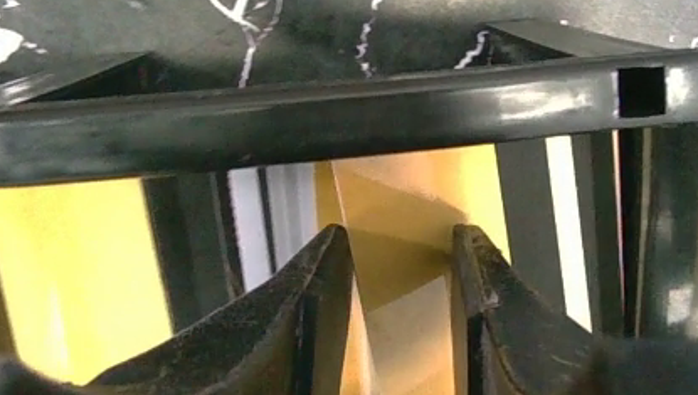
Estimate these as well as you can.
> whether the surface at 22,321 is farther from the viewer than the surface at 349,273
Yes
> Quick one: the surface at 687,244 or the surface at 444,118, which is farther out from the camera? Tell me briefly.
Farther: the surface at 687,244
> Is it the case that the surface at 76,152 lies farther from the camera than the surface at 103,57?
No
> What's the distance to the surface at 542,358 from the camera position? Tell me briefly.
It's 7.7 cm away.
